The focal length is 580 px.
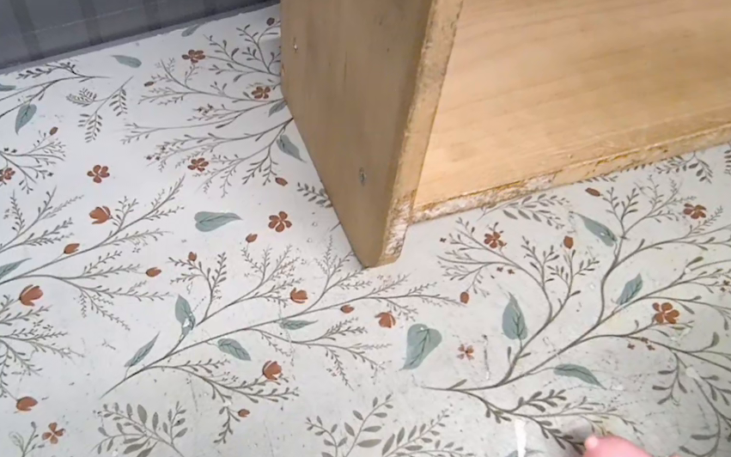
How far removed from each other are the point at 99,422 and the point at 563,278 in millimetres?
296

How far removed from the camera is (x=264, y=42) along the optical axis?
532 millimetres

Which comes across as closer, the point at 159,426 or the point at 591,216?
the point at 159,426

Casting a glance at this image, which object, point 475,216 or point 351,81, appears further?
point 475,216

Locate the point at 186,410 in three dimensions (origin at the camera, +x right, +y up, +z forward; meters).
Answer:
(-0.101, -0.095, 0.304)

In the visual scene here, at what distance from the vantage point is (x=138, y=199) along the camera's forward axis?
0.402 metres

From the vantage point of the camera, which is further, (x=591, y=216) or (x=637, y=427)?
(x=591, y=216)

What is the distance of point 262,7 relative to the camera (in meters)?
0.570

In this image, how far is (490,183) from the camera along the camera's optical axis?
0.347m

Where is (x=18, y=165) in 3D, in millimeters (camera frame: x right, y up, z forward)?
(-262, 46, 410)

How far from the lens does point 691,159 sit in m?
0.481

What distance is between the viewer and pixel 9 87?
1.525 ft

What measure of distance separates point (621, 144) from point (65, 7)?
45.5 centimetres

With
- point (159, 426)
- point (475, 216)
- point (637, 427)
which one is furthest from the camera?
point (475, 216)

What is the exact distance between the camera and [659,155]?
387 millimetres

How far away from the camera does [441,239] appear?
16.10 inches

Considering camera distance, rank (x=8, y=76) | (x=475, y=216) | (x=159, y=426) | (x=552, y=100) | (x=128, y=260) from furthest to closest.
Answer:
(x=8, y=76) → (x=475, y=216) → (x=552, y=100) → (x=128, y=260) → (x=159, y=426)

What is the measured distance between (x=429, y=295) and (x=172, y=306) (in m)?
0.162

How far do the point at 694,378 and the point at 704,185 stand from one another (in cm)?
15.4

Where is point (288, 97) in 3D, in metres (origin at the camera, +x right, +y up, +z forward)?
(-0.064, 0.091, 0.469)

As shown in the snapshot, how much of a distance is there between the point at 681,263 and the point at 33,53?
21.48 inches

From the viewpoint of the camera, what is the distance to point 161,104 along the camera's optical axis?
1.537 ft

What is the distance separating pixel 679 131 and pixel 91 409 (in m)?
0.369
